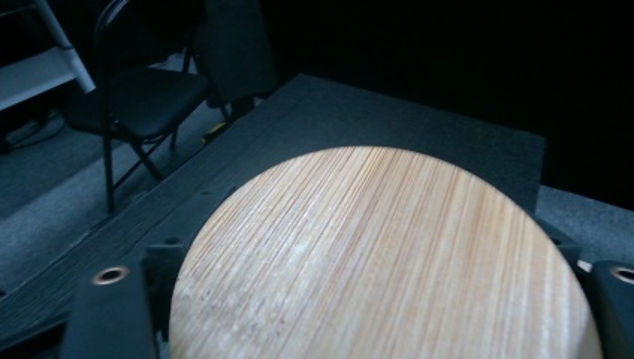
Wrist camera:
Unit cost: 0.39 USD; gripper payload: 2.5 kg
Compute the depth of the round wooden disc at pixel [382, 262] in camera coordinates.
I'd estimate 6.5 centimetres.
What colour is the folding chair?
The folding chair is black.
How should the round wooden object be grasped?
Grip it firmly by its edges.
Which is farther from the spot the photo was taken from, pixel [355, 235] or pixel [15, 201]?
Pixel [15, 201] is further.
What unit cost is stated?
The stated unit cost is 0.39 USD.
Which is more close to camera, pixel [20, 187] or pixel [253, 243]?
Pixel [253, 243] is closer.
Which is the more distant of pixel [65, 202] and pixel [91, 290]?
It's pixel [65, 202].
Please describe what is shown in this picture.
A round, light wooden board with a striped grain is seen close up in front of a dark, flat-topped surface, with a folding chair on a carpeted floor in the background.
